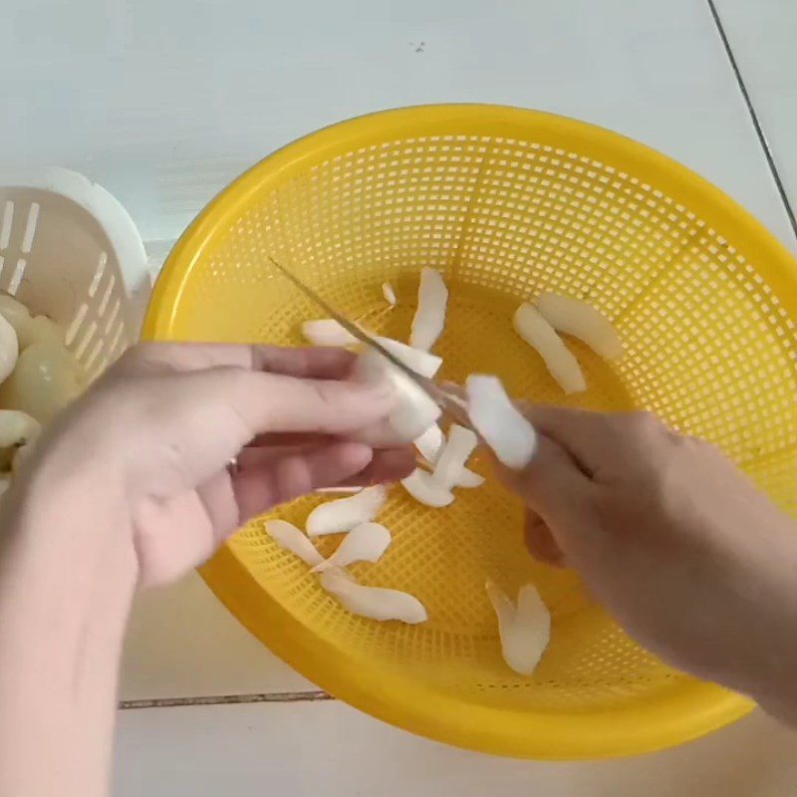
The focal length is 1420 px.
longest side of the white fruit slice at (373,599) ... 6 centimetres
the knife at (366,339) range from camera ... 64 centimetres
the white fruit slice at (373,599) observed depth ... 71 centimetres
